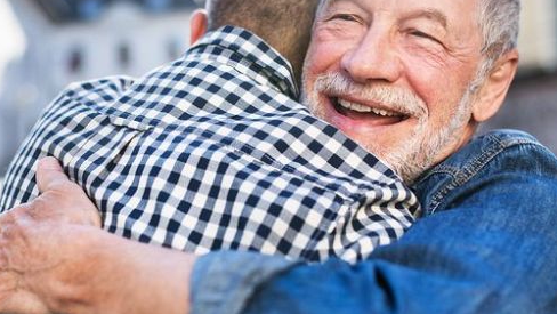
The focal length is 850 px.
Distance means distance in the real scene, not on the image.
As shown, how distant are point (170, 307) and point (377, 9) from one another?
99cm

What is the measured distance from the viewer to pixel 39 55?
4408cm

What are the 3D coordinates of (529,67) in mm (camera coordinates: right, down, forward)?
(6703, -2385, 23291)

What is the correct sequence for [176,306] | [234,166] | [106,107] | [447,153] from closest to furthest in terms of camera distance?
[176,306], [234,166], [106,107], [447,153]

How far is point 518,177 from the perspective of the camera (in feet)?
4.89

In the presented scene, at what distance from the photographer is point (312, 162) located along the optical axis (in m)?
1.47

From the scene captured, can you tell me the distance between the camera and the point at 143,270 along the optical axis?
125 cm

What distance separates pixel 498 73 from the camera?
2163 millimetres

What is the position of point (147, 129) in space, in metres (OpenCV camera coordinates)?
(-0.24, -0.05, 1.58)

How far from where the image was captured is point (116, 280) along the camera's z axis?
1.27 metres

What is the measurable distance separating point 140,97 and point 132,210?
0.34m

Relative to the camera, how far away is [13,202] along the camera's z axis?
1.77 meters

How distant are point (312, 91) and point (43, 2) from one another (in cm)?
4487

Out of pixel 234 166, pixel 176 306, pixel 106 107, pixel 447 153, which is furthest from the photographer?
pixel 447 153

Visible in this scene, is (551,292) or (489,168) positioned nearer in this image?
(551,292)

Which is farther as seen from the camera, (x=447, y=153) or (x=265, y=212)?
(x=447, y=153)

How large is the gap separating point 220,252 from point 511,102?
72.6ft

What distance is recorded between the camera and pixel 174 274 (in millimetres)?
1221

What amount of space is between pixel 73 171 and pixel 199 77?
30cm

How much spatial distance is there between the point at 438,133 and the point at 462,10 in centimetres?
28

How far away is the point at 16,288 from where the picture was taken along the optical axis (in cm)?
144

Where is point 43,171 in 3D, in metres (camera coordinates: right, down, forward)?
(-0.46, 0.03, 1.64)

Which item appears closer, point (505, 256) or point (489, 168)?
point (505, 256)
